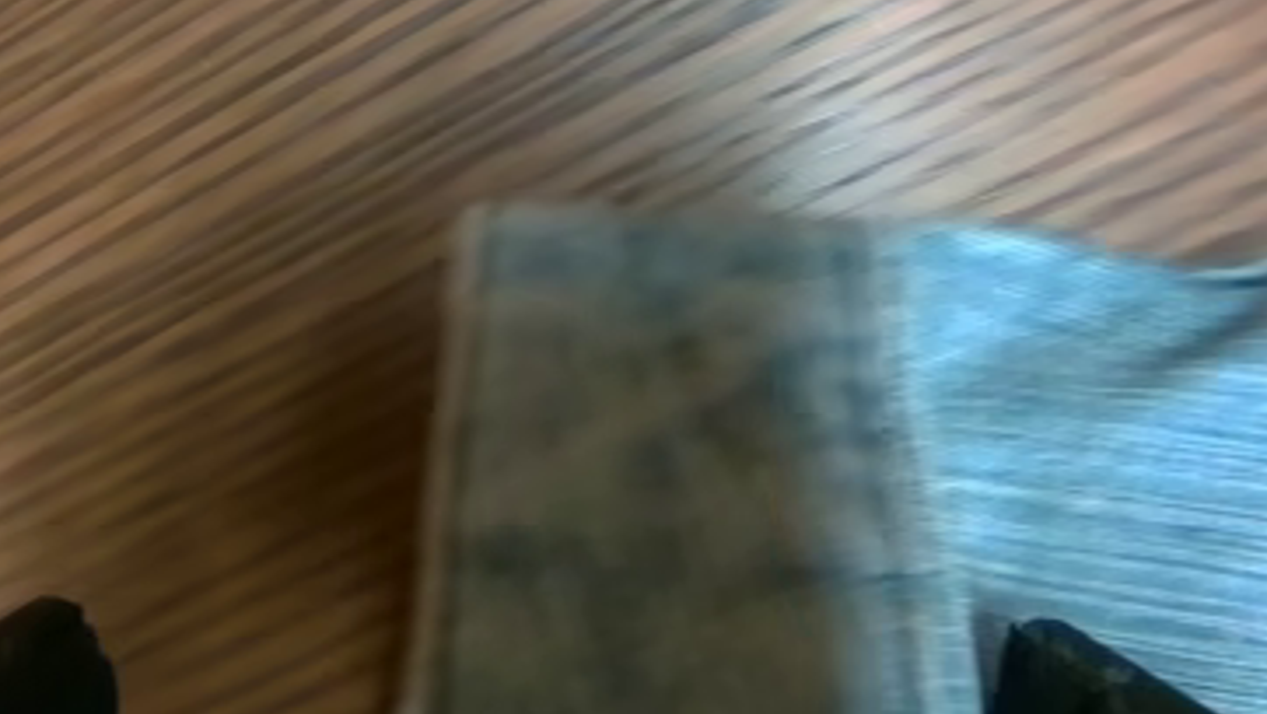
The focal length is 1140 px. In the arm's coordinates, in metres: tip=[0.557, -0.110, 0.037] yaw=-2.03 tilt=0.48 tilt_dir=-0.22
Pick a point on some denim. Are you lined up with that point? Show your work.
Denim: pixel (831, 446)
Going straight down, the gripper lands at: (578, 565)
Offset right in the picture: about 0.028 m
Offset up in the picture: about 0.014 m
Picture right, in the arm's axes = (cos(yaw), sin(yaw)) = (cos(-2.03), sin(-2.03)) = (-0.443, -0.896)
Picture up, in the arm's axes = (-sin(yaw), cos(yaw)) = (0.896, -0.443)
Move = offset right * picture right + offset up * picture up = 0.028 * (-0.443, -0.896) + 0.014 * (0.896, -0.443) = (0.000, -0.031) m
Target = tip + move = (0.557, -0.110) + (0.000, -0.031) = (0.557, -0.141) m
Length of the move = sqrt(0.000^2 + (-0.031)^2) = 0.031 m
Lined up (within 0.02 m)? 0.031 >= 0.02, so no
